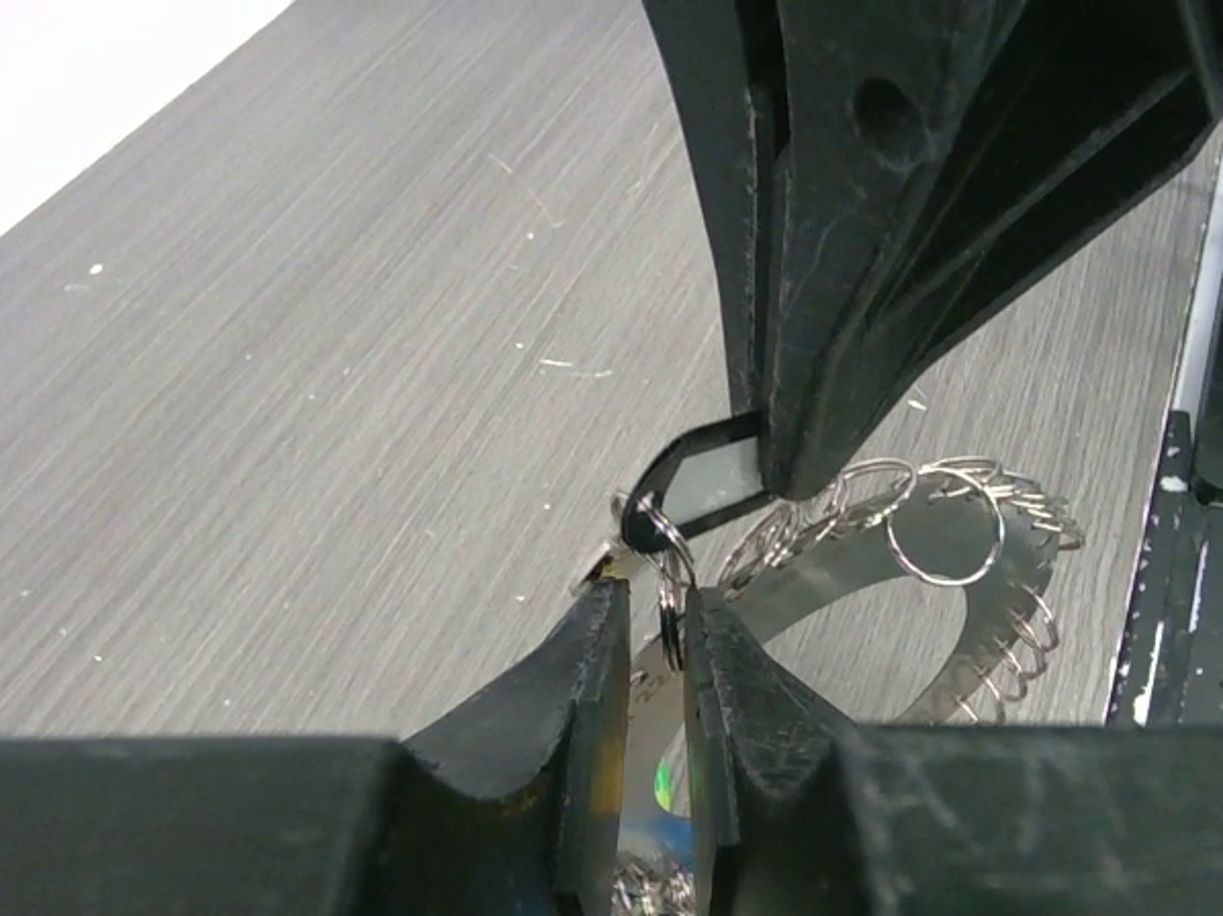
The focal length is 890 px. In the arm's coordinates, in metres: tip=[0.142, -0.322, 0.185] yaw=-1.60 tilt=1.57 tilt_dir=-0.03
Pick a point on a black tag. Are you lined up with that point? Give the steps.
Black tag: at (712, 475)
Spot straight below the gripper: (653, 602)
Offset right in the image ≈ 0.014 m
Offset up in the image ≈ 0.006 m
Image right, in the arm's axes = (cos(yaw), sin(yaw)) = (cos(-1.60), sin(-1.60)) = (-0.029, -1.000)
Image up, in the arm's axes = (-sin(yaw), cos(yaw)) = (1.000, -0.029)
Move = offset right · image right + offset up · image up = 0.014 · (-0.029, -1.000) + 0.006 · (1.000, -0.029) = (0.006, -0.014) m
New position = tip + move = (0.142, -0.322) + (0.006, -0.014) = (0.148, -0.336) m
Distance to move = √(0.006² + (-0.014)²) = 0.015 m
Lined up (within 0.02 m)? 0.015 < 0.02, so yes
